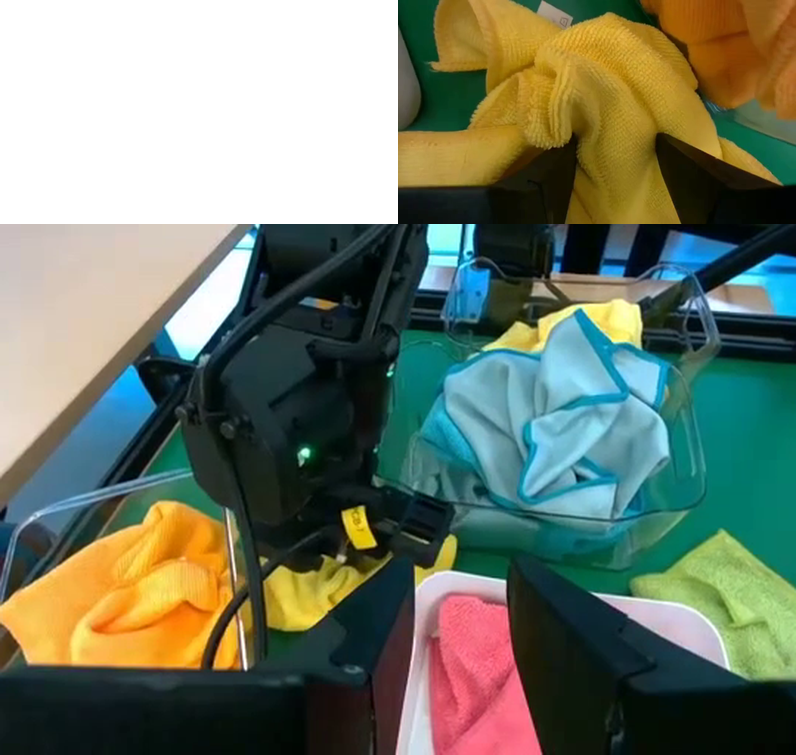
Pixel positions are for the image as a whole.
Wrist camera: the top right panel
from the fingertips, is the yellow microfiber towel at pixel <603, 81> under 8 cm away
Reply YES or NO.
YES.
